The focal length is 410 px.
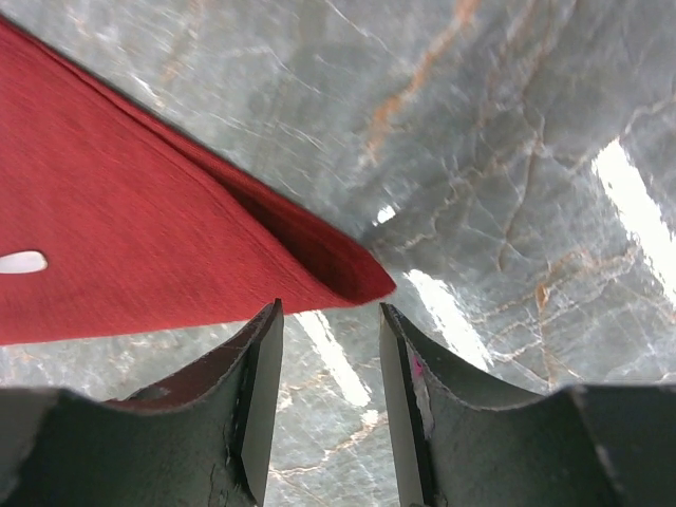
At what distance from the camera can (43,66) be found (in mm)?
227

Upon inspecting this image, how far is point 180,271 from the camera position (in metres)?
0.23

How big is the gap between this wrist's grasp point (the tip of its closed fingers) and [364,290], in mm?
36

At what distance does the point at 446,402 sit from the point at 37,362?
41.3 cm

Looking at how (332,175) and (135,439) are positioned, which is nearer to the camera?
(135,439)

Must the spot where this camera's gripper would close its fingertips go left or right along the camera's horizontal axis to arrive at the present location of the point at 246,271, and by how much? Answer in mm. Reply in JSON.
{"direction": "left", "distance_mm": 43}

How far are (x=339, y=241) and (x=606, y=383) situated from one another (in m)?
0.12

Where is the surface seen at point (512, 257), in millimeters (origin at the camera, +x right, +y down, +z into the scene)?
(65, 1, 151)

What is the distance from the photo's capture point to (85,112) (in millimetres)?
224

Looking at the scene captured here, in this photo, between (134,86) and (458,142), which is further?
(134,86)

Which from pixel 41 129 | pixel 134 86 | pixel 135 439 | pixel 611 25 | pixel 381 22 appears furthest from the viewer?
pixel 41 129

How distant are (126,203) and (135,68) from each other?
7.5 cm

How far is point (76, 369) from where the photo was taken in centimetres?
32.9

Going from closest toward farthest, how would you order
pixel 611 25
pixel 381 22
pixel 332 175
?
pixel 611 25
pixel 381 22
pixel 332 175

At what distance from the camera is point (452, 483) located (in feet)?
0.21

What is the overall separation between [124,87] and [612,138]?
217mm

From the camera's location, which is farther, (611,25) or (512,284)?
(512,284)

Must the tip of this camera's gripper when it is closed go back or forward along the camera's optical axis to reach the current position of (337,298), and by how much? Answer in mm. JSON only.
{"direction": "forward", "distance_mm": 41}

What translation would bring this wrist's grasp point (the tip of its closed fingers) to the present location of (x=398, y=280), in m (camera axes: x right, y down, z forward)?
(0.028, -0.010, 0.026)

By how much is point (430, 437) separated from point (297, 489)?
8.58 inches

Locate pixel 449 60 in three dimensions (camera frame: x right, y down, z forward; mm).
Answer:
(39, -66, 139)

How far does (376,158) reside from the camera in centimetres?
16.2

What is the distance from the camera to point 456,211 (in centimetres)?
15.5

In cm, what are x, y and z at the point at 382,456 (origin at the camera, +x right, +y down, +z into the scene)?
(2.4, 10.4, 21.1)

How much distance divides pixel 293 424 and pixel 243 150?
152mm

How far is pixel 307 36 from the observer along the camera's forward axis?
0.16 metres

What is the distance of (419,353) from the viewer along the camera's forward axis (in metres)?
0.10
